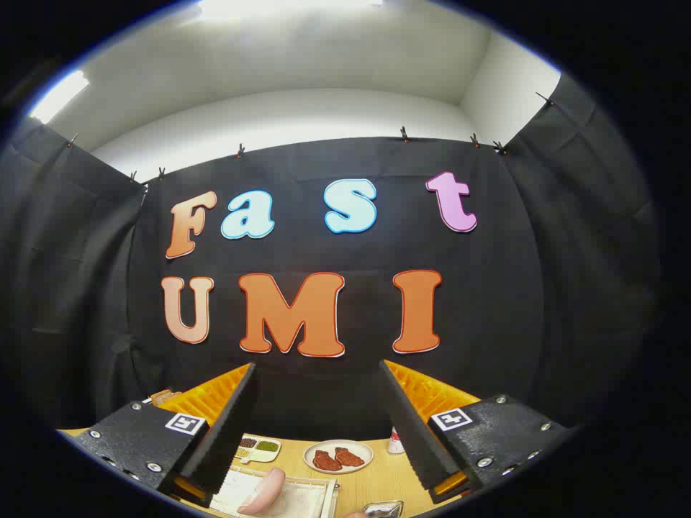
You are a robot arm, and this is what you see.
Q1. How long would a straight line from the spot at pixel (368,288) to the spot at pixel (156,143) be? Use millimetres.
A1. 1832 mm

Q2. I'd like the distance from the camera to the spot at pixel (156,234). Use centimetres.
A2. 82.2 cm

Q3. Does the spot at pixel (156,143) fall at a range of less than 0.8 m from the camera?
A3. no

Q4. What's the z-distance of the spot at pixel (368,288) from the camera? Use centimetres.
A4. 70.9 cm

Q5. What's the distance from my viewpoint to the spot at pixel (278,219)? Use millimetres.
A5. 801 mm

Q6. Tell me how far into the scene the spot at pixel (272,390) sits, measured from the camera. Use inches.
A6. 24.6 in

